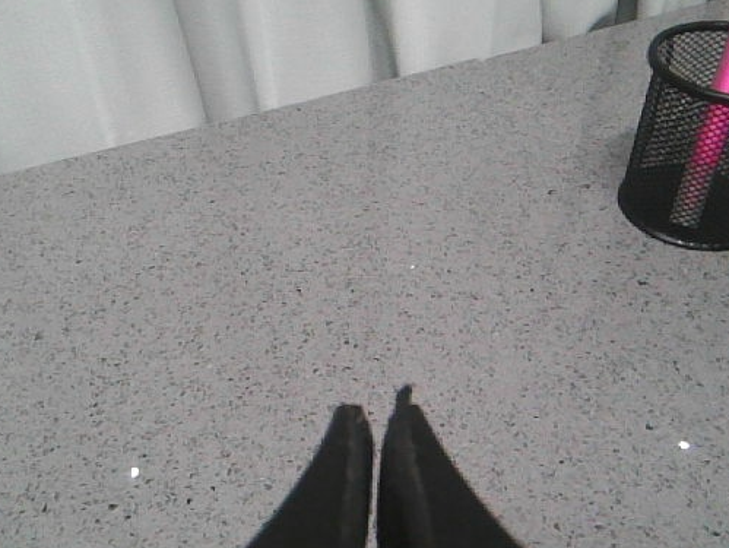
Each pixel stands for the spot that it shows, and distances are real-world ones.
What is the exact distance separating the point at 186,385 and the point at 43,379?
2.74 inches

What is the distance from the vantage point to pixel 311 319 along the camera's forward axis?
0.374m

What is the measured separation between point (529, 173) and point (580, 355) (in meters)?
0.151

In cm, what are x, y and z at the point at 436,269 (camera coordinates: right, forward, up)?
(4.0, 39.6, 0.2)

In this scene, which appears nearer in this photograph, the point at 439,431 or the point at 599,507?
the point at 599,507

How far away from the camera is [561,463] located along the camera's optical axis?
306 mm

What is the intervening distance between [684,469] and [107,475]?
242 millimetres

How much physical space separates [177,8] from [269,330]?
0.786ft

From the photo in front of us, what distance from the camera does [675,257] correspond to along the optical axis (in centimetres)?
39.2

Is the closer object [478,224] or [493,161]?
[478,224]

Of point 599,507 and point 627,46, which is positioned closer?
point 599,507

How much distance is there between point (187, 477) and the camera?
311 mm

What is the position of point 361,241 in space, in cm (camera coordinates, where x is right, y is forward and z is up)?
(-0.2, 41.5, 1.9)

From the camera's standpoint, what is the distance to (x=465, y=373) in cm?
34.3

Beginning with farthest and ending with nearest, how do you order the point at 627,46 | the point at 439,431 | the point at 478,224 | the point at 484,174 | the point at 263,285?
the point at 627,46 → the point at 484,174 → the point at 478,224 → the point at 263,285 → the point at 439,431

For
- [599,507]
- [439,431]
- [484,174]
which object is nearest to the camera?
[599,507]

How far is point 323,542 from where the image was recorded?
0.245ft

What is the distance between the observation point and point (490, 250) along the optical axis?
15.93 inches

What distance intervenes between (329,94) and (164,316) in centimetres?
24.1

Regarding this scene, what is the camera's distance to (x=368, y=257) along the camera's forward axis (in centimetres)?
40.6

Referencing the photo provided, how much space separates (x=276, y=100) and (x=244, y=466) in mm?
300

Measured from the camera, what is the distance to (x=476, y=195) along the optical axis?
44.3 centimetres

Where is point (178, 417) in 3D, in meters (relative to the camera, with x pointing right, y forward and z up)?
(-0.084, 0.333, -0.065)
